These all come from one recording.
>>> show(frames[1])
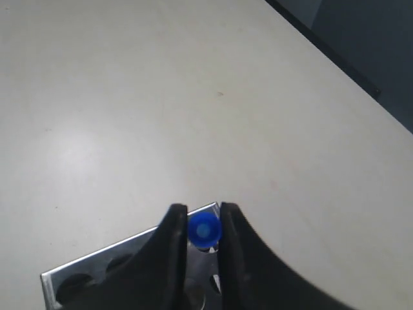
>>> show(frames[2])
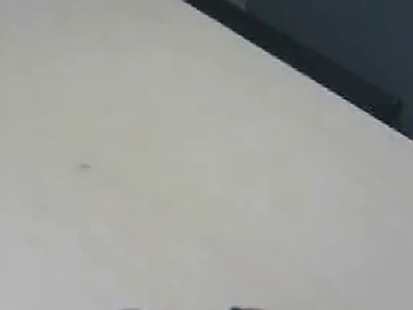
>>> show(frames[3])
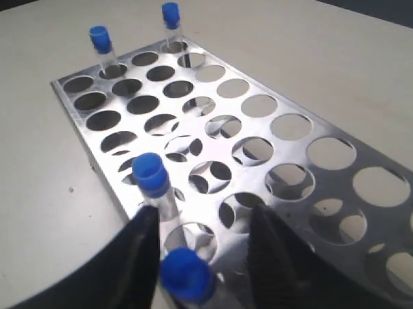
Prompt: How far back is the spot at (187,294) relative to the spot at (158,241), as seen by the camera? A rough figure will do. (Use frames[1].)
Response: 92 millimetres

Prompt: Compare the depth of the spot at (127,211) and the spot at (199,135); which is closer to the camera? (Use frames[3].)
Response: The spot at (127,211)

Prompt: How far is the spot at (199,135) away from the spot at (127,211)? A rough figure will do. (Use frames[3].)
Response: 59 millimetres

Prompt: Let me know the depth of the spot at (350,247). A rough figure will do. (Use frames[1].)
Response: 298 millimetres

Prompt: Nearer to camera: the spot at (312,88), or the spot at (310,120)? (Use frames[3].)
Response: The spot at (310,120)

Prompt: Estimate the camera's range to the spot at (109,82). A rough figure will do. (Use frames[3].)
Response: 237 millimetres

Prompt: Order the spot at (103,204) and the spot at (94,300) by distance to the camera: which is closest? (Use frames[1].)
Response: The spot at (94,300)

